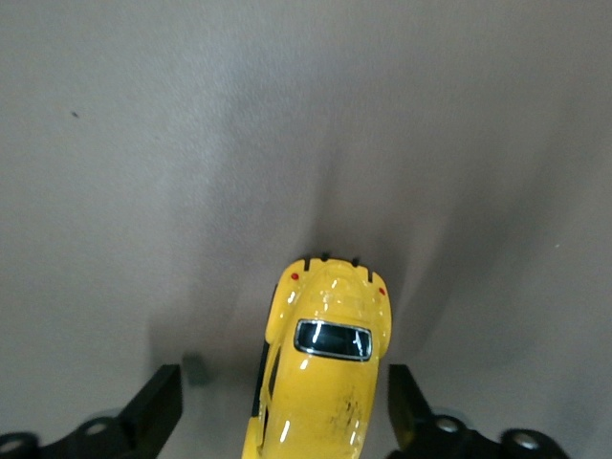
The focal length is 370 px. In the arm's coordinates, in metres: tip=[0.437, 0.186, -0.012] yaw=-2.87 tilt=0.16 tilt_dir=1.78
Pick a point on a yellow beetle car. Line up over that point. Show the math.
Yellow beetle car: pixel (324, 382)
Where the gripper would land: (285, 373)
Gap right in the image ≈ 0.016 m
Gap up in the image ≈ 0.024 m (as if seen from straight overhead; perspective puts the point's pixel below the landing spot)
Image right, in the arm's axes = (cos(yaw), sin(yaw)) = (cos(-2.87), sin(-2.87)) = (-0.963, -0.268)
Image up, in the arm's axes = (-sin(yaw), cos(yaw)) = (0.268, -0.963)
Move = gap right · image right + gap up · image up = 0.016 · (-0.963, -0.268) + 0.024 · (0.268, -0.963) = (-0.009, -0.027) m
New position = tip + move = (0.437, 0.186) + (-0.009, -0.027) = (0.428, 0.159) m
Distance to move = √((-0.009)² + (-0.027)²) = 0.028 m
Lined up to begin with (within 0.02 m)? 0.028 ≥ 0.02, so no
